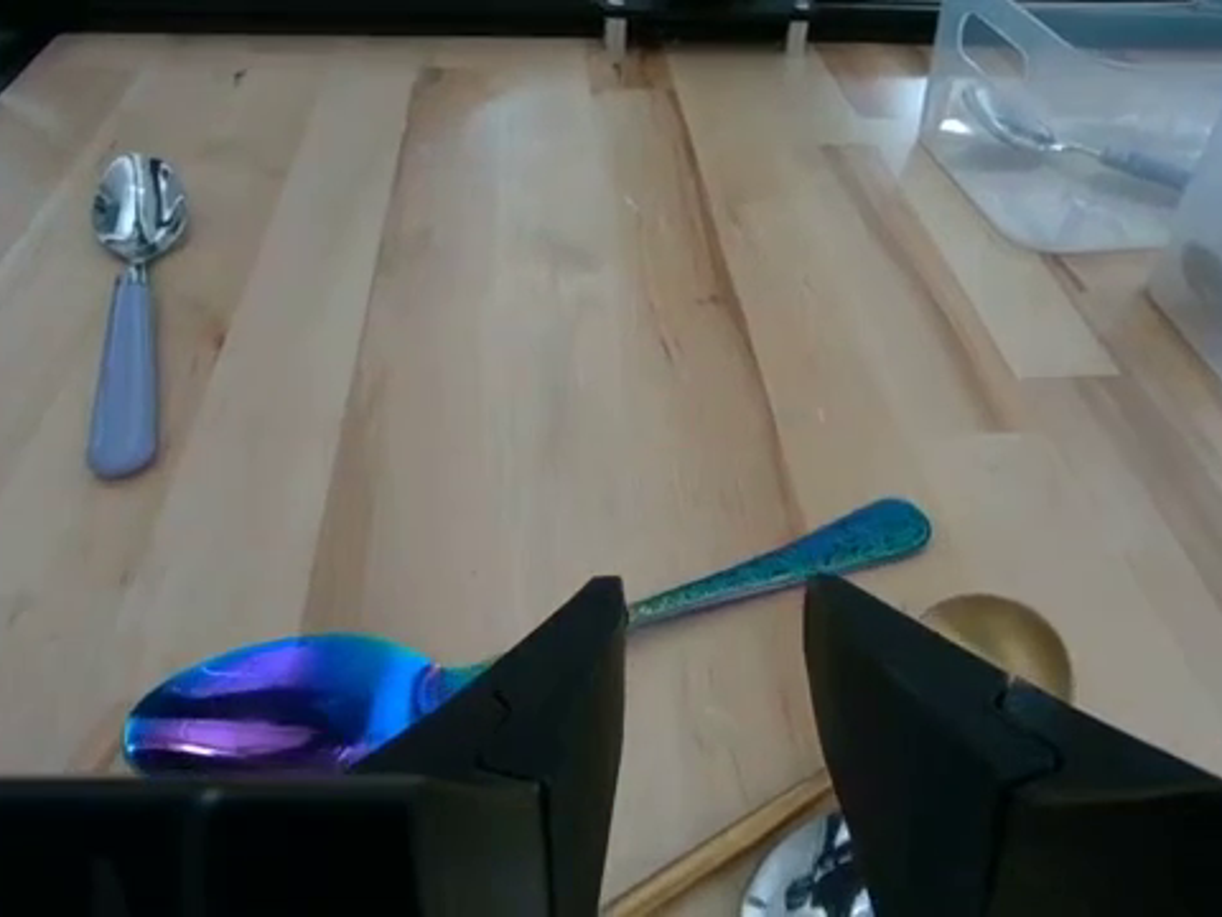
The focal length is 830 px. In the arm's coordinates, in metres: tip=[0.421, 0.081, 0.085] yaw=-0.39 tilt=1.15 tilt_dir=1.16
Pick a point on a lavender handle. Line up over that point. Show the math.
Lavender handle: pixel (128, 383)
Where the gripper would land: (678, 869)
Error right in the picture ~ -0.176 m
Error up in the picture ~ 0.143 m
Picture right, in the arm's axes = (cos(yaw), sin(yaw)) = (cos(-0.39), sin(-0.39)) = (0.925, -0.380)
Picture up, in the arm's axes = (-sin(yaw), cos(yaw)) = (0.380, 0.925)
Move = error right * picture right + error up * picture up = -0.176 * (0.925, -0.380) + 0.143 * (0.380, 0.925) = (-0.108, 0.199) m
Goal = tip + move = (0.421, 0.081) + (-0.108, 0.199) = (0.313, 0.280) m
Distance to move = sqrt((-0.108)**2 + 0.199**2) = 0.226 m
Lined up already (within 0.02 m)? 0.226 >= 0.02, so no
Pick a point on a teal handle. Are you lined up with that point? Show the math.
Teal handle: pixel (864, 536)
Where the gripper would land: (678, 869)
Error right in the picture ~ 0.056 m
Error up in the picture ~ 0.091 m
Picture right, in the arm's axes = (cos(yaw), sin(yaw)) = (cos(-0.39), sin(-0.39)) = (0.925, -0.380)
Picture up, in the arm's axes = (-sin(yaw), cos(yaw)) = (0.380, 0.925)
Move = error right * picture right + error up * picture up = 0.056 * (0.925, -0.380) + 0.091 * (0.380, 0.925) = (0.086, 0.063) m
Goal = tip + move = (0.421, 0.081) + (0.086, 0.063) = (0.507, 0.144) m
Distance to move = sqrt(0.086**2 + 0.063**2) = 0.107 m
Lined up (within 0.02 m)? 0.107 >= 0.02, so no
